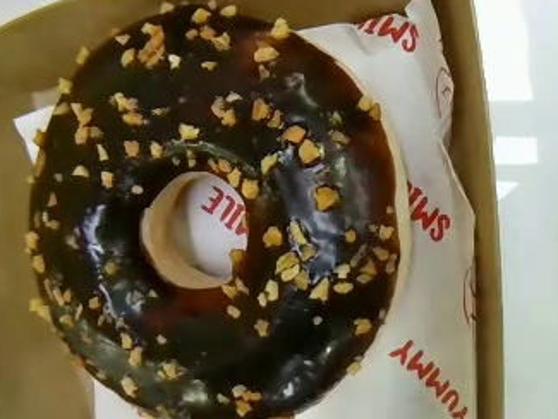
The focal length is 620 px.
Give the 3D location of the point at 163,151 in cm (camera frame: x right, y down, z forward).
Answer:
(-2.3, -1.2, 12.3)

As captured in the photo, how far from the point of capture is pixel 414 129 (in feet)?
0.450

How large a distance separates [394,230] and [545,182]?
4.3 centimetres

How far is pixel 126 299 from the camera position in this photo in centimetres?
12.9

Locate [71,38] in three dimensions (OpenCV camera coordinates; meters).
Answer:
(-0.051, -0.042, 0.142)

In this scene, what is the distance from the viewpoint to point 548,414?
140 mm

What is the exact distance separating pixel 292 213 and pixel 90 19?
0.068m

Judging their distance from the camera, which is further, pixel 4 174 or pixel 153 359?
pixel 4 174

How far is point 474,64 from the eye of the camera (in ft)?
0.364

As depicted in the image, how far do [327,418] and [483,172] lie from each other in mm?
76

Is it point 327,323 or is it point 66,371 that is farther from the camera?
point 66,371

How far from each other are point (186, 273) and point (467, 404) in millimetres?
74

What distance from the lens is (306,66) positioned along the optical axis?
11.7cm

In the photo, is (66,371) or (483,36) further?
(66,371)

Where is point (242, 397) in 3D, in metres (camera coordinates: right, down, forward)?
(-0.008, 0.038, 0.122)

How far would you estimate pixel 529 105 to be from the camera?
0.132m

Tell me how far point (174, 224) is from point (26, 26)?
0.061 m

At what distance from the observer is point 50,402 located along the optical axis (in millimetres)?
165

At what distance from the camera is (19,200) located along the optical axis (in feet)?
0.539

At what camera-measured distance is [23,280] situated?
0.163 m

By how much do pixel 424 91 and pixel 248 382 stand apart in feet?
0.240
